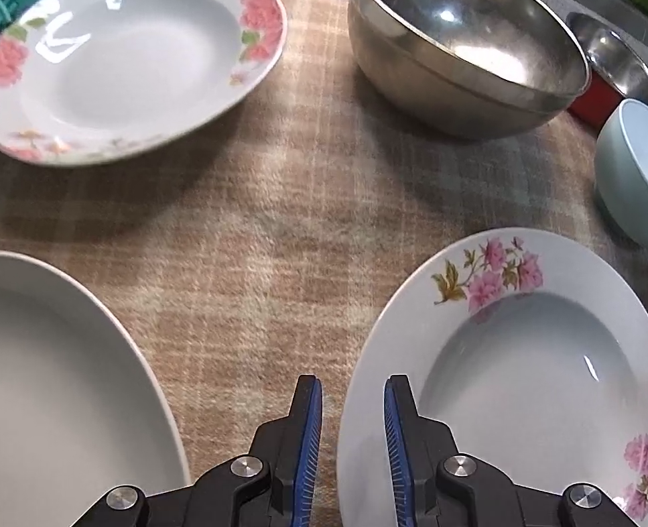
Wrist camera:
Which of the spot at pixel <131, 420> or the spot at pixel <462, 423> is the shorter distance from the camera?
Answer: the spot at pixel <131, 420>
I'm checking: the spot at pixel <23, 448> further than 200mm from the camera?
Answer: no
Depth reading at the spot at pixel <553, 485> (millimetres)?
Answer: 161mm
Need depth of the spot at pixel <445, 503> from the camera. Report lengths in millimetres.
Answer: 67mm
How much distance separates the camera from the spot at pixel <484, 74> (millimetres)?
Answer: 151mm
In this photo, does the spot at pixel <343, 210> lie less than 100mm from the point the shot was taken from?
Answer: no
